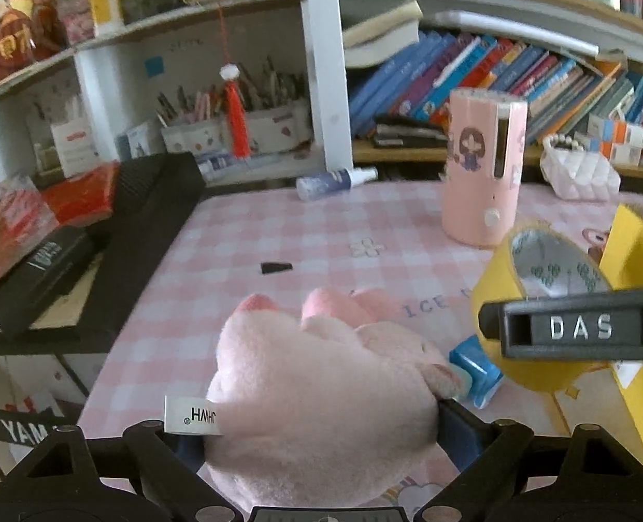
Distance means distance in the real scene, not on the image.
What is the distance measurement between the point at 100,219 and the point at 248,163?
0.291 m

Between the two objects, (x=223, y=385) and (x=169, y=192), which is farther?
(x=169, y=192)

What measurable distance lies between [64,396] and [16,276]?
844 mm

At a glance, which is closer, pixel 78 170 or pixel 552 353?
pixel 552 353

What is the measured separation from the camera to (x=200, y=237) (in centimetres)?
47.7

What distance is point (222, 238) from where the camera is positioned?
46.8 cm

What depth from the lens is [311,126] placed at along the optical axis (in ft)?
2.350

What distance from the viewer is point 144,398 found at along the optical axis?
27.0 cm

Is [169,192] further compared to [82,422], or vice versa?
[169,192]

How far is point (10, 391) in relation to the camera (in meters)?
0.867

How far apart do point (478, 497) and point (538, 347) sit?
0.314 feet

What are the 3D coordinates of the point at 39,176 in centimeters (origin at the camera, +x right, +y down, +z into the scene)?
(-65.2, -21.8, 71.1)

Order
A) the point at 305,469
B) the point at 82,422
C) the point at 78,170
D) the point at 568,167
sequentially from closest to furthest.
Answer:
the point at 305,469 < the point at 82,422 < the point at 568,167 < the point at 78,170

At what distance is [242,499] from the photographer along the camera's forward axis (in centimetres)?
10.0

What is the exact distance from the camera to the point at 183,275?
40.9cm

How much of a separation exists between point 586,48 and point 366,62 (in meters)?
0.406

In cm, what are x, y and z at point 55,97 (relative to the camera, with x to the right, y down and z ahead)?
(-66.6, -43.8, 74.4)

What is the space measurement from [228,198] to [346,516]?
0.558 m

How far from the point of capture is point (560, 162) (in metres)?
0.485

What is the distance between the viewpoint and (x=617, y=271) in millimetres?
241

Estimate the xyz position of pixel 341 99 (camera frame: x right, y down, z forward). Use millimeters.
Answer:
(26, -227, 508)

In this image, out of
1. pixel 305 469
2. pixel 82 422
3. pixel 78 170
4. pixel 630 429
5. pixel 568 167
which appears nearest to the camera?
pixel 305 469
